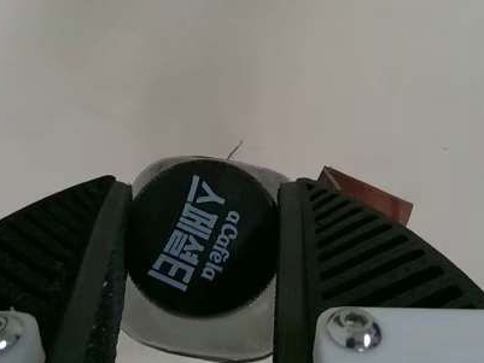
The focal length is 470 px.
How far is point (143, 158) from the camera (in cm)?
30.5
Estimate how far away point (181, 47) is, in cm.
33.2
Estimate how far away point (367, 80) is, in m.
0.32
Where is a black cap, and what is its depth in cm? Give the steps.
Pixel: (202, 256)
Opposite edges: (202, 159), (202, 316)
Span in pixels = 316 - 159 = 157 px
Physical span: about 3.7 cm
Depth = focal length * physical span / span in pixels = 470 * 3.7 / 157 = 11.1 cm
